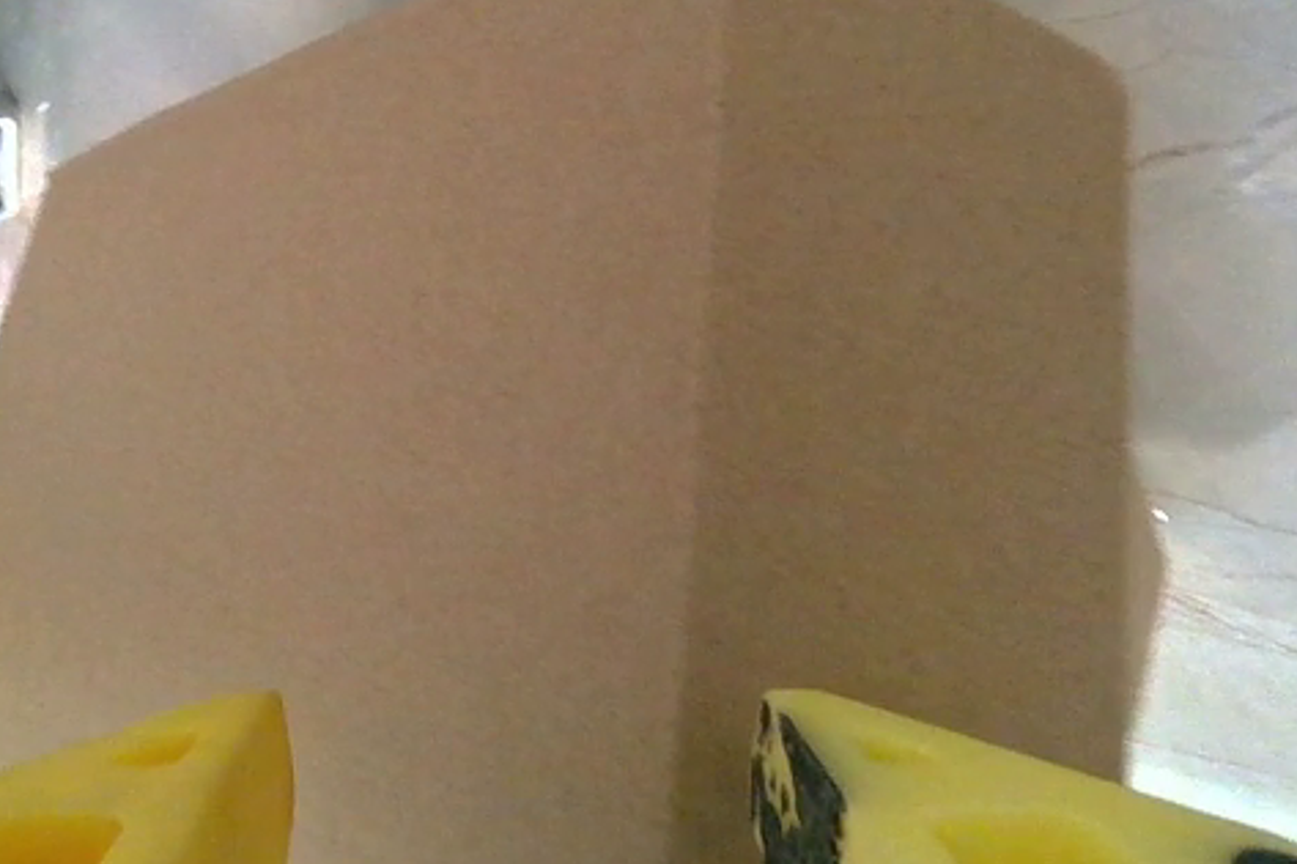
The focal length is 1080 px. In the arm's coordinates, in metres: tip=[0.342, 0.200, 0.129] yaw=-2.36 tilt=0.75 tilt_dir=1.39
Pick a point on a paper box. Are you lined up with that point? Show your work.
Paper box: at (607, 349)
Spot straight below the gripper: (605, 636)
Offset right in the image: about -0.016 m
Offset up in the image: about 0.008 m
Image right, in the arm's axes = (cos(yaw), sin(yaw)) = (cos(-2.36), sin(-2.36)) = (-0.710, -0.704)
Image up, in the arm's axes = (-sin(yaw), cos(yaw)) = (0.704, -0.710)
Move = offset right * image right + offset up * image up = -0.016 * (-0.710, -0.704) + 0.008 * (0.704, -0.710) = (0.017, 0.006) m
Goal = tip + move = (0.342, 0.200) + (0.017, 0.006) = (0.359, 0.206) m
Distance to move = sqrt(0.017^2 + 0.006^2) = 0.018 m
Lined up (within 0.02 m)? 0.018 < 0.02, so yes
